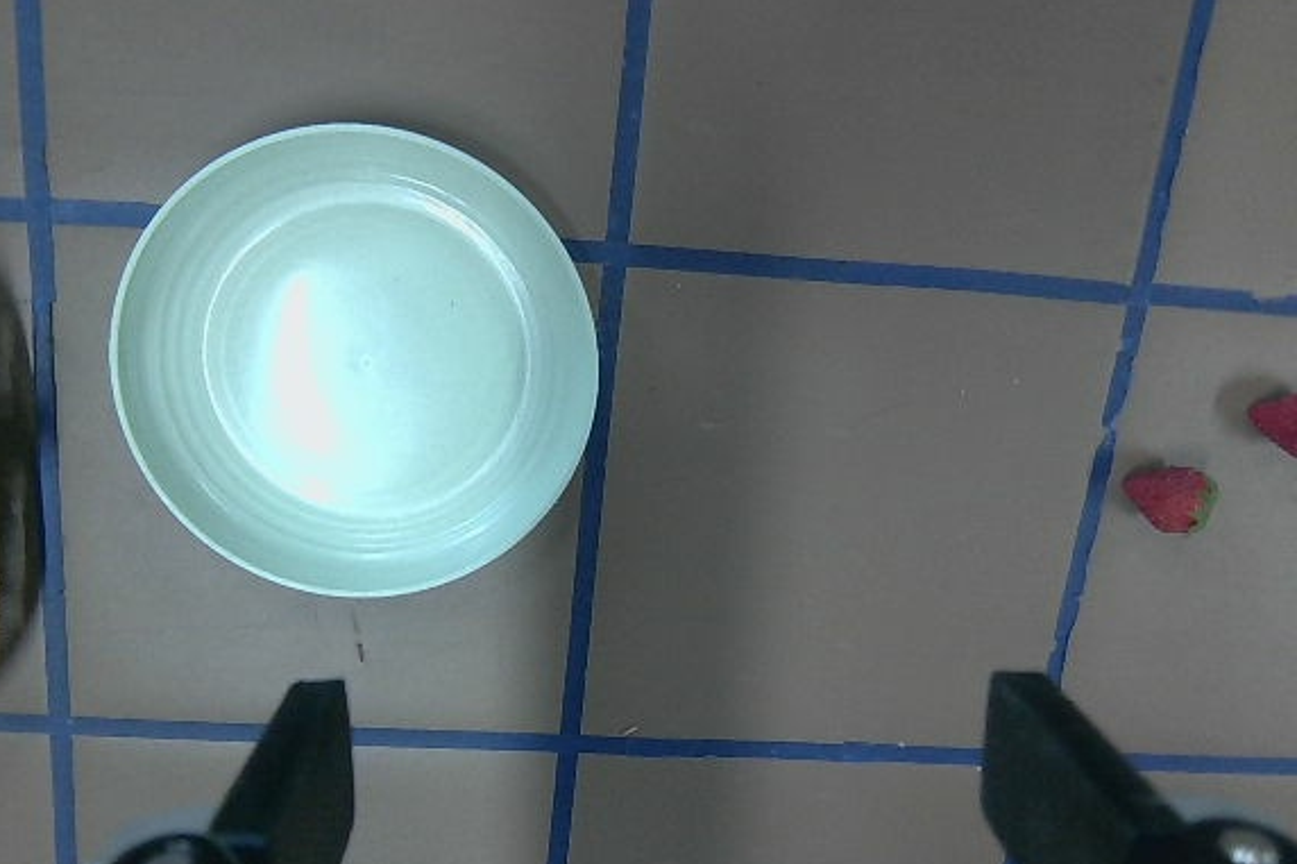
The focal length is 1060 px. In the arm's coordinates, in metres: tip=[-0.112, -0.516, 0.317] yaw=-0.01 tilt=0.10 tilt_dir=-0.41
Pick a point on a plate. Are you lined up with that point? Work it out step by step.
Plate: pixel (352, 341)
Spot straight below the gripper: (568, 362)
Gap right in the image ≈ -0.092 m
Gap up in the image ≈ 0.009 m
Image right, in the arm's axes = (cos(yaw), sin(yaw)) = (cos(-0.01), sin(-0.01)) = (1.000, -0.010)
Image up, in the arm's axes = (-sin(yaw), cos(yaw)) = (0.010, 1.000)
Move = gap right · image right + gap up · image up = -0.092 · (1.000, -0.010) + 0.009 · (0.010, 1.000) = (-0.092, 0.010) m
Goal = tip + move = (-0.112, -0.516) + (-0.092, 0.010) = (-0.204, -0.506) m
Length of the move = √((-0.092)² + 0.010²) = 0.093 m
Lined up (within 0.02 m)? 0.093 ≥ 0.02, so no
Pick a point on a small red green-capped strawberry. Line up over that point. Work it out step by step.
Small red green-capped strawberry: pixel (1173, 500)
Spot straight below the gripper: (568, 362)
Gap right in the image ≈ 0.274 m
Gap up in the image ≈ -0.070 m
Image right, in the arm's axes = (cos(yaw), sin(yaw)) = (cos(-0.01), sin(-0.01)) = (1.000, -0.010)
Image up, in the arm's axes = (-sin(yaw), cos(yaw)) = (0.010, 1.000)
Move = gap right · image right + gap up · image up = 0.274 · (1.000, -0.010) + (-0.070) · (0.010, 1.000) = (0.273, -0.073) m
Goal = tip + move = (-0.112, -0.516) + (0.273, -0.073) = (0.161, -0.589) m
Length of the move = √(0.273² + (-0.073)²) = 0.283 m
Lined up to begin with (within 0.02 m)? 0.283 ≥ 0.02, so no
